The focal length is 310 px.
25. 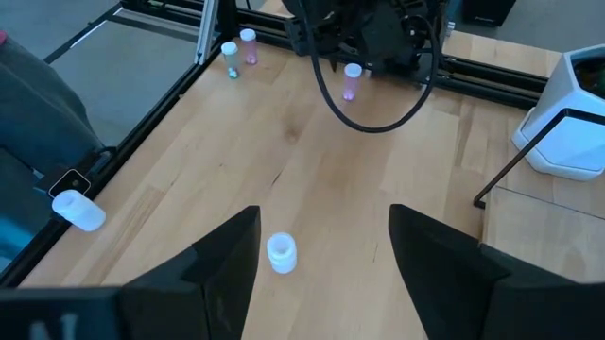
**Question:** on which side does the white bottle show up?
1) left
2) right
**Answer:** 1)

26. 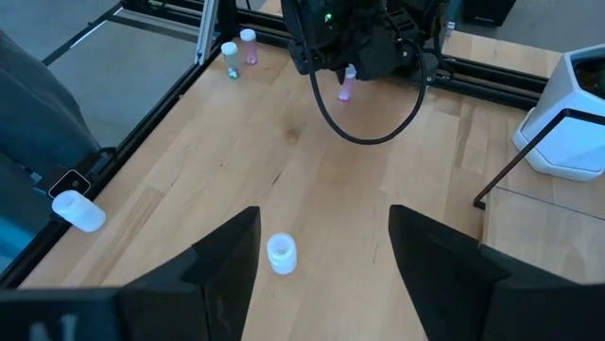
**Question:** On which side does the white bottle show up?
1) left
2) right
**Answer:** 1)

